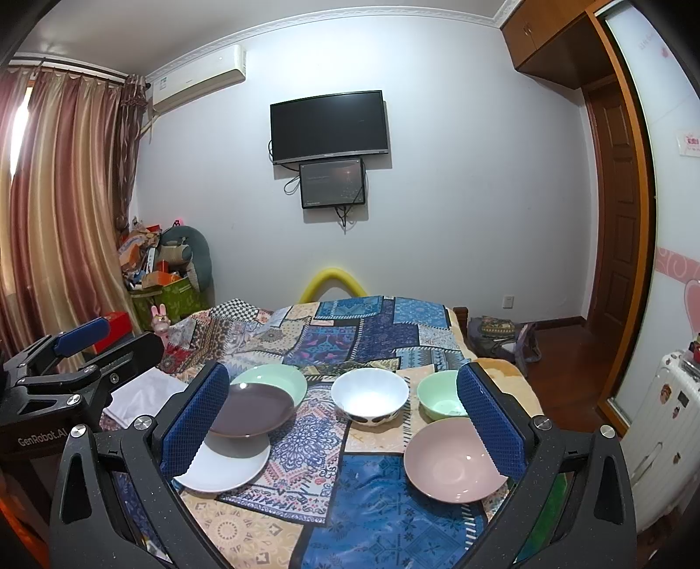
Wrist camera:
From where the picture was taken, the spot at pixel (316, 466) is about 1.2 feet away.
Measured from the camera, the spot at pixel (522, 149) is 4.5 feet away.
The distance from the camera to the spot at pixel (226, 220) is 5.8 feet.
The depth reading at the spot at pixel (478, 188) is 5.0 feet.
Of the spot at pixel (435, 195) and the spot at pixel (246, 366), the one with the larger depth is the spot at pixel (435, 195).
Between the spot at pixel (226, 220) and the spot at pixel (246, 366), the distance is 4.4 feet.
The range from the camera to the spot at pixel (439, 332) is 2.7 feet.
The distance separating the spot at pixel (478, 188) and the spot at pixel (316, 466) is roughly 5.8 feet.
